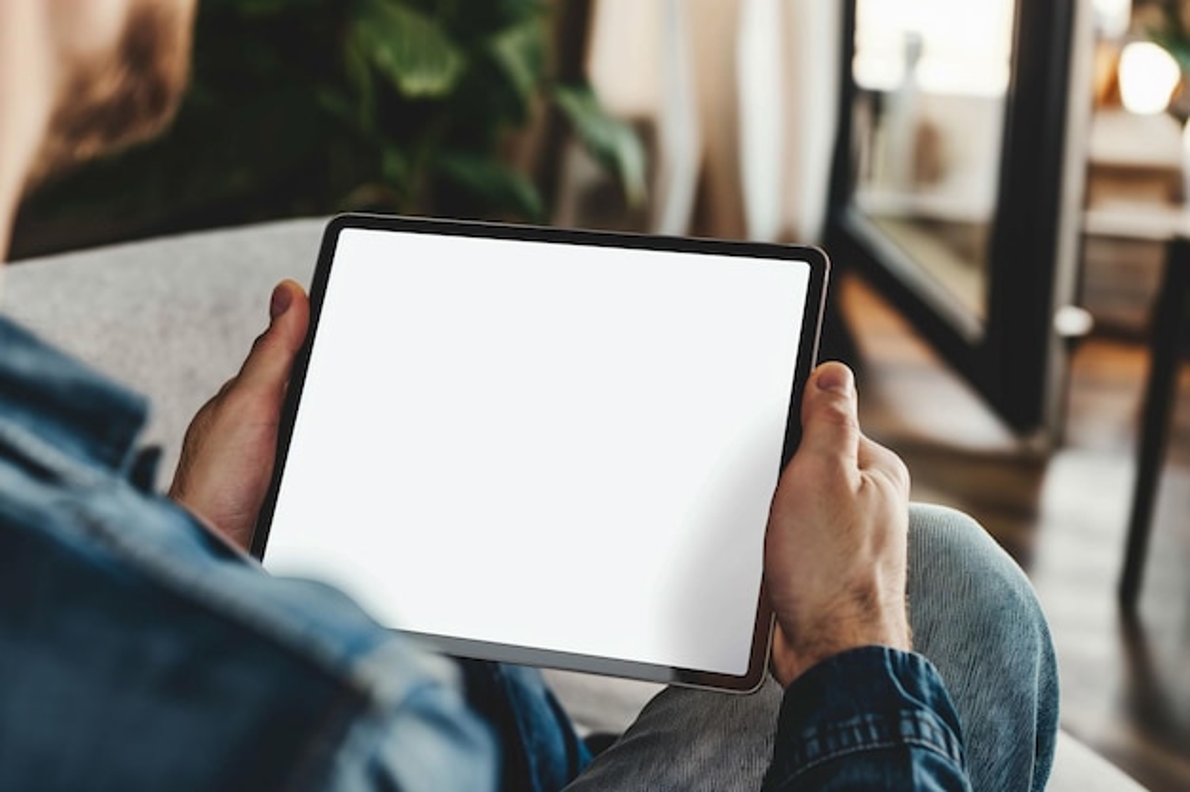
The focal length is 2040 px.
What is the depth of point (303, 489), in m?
1.058
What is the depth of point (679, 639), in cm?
99.7
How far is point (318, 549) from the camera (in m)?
1.051
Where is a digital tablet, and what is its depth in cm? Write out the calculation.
Location: (544, 443)
Endpoints: (287, 420), (789, 454)
Size in pixels = √((789 - 287)² + (454 - 420)²) = 503 px
Actual size ≈ 25.5 cm
Depth = focal length · actual size / size in pixels = 2040 · 25.5 / 503 = 103.4 cm
